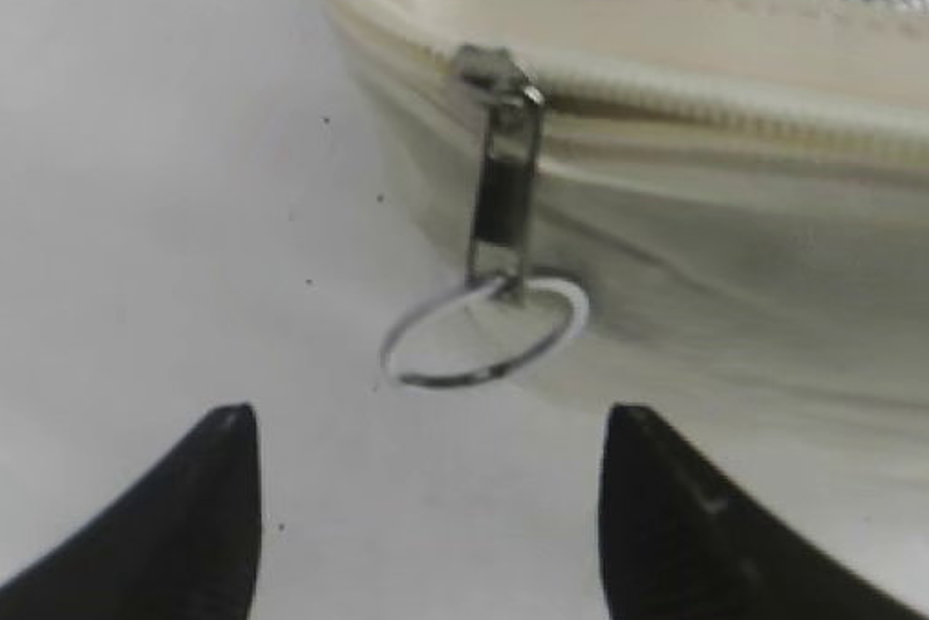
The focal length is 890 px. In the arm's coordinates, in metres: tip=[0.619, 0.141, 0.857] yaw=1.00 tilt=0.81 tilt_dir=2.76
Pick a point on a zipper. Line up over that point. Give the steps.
Zipper: pixel (681, 103)
Where the gripper would land: (496, 537)
Gap right in the image ≈ 0.033 m
Gap up in the image ≈ 0.028 m
Image right, in the arm's axes = (cos(yaw), sin(yaw)) = (cos(1.00), sin(1.00)) = (0.540, 0.841)
Image up, in the arm's axes = (-sin(yaw), cos(yaw)) = (-0.841, 0.540)
Move = gap right * image right + gap up * image up = 0.033 * (0.540, 0.841) + 0.028 * (-0.841, 0.540) = (-0.006, 0.043) m
Goal = tip + move = (0.619, 0.141) + (-0.006, 0.043) = (0.613, 0.184) m
Length of the move = sqrt((-0.006)^2 + 0.043^2) = 0.043 m
Lined up before moving (within 0.02 m)? 0.043 >= 0.02, so no
